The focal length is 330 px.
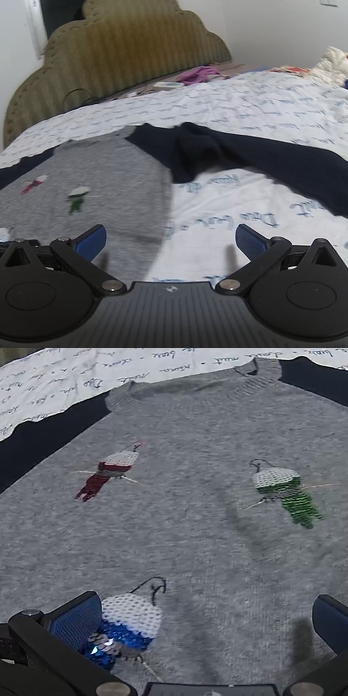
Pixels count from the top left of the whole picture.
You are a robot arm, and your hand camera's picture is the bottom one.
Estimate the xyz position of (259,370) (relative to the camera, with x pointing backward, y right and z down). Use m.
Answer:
(-0.342, 0.095, -0.174)

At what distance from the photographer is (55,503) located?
267 millimetres

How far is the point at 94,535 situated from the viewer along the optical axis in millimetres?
228

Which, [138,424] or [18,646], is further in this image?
[138,424]

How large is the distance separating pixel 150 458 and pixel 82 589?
0.128 meters

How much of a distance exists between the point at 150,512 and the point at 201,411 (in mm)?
135

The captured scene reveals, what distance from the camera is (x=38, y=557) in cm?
22.6

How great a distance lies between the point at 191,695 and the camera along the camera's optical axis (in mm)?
61

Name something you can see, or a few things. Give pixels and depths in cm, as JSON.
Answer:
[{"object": "small grey sweater", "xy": [207, 504], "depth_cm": 22.4}]

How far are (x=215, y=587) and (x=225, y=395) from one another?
0.729 ft

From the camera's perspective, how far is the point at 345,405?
10.52 inches

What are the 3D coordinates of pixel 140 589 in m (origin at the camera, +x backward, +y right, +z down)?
(-0.177, -0.019, 0.037)

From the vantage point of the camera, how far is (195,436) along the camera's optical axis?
28.4 centimetres

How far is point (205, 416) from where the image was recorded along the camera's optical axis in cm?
30.3

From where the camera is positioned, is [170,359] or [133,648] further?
[170,359]

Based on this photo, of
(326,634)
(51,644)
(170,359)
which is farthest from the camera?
(170,359)

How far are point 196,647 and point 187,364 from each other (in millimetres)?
378

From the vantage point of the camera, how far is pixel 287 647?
145mm
